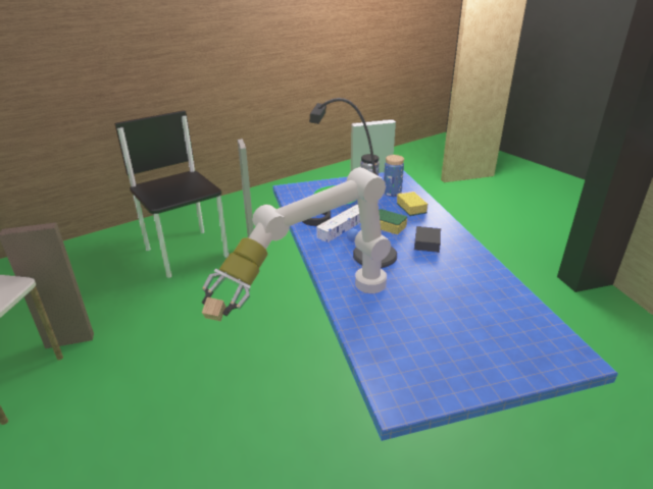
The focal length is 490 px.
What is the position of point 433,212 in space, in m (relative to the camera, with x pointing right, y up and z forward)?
(0.356, 0.107, 1.642)

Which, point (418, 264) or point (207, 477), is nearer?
point (418, 264)

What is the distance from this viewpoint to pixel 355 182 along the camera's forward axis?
110.8cm

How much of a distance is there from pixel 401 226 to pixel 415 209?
0.127 m

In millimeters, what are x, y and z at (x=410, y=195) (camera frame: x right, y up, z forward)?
(286, 168, 1672)

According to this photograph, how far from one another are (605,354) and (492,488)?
1.015 m

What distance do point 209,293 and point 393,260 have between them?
541 millimetres

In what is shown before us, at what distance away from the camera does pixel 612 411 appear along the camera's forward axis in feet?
6.879

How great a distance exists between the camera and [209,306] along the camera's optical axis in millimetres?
1028

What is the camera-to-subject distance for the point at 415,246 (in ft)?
4.699

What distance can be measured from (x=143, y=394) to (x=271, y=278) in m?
1.013

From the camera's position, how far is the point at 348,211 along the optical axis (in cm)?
156.8

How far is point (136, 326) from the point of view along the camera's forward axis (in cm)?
258.4

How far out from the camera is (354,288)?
1282 mm

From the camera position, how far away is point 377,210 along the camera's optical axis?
3.777 feet

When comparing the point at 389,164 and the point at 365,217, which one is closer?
the point at 365,217

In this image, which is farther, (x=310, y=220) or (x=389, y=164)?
(x=389, y=164)

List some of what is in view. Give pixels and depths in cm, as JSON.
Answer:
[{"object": "box", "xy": [428, 238], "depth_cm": 143.3}, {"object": "sponge", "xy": [412, 204], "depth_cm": 161.3}, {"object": "jar", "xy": [394, 175], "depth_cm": 169.6}, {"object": "block", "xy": [213, 309], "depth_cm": 102.6}]
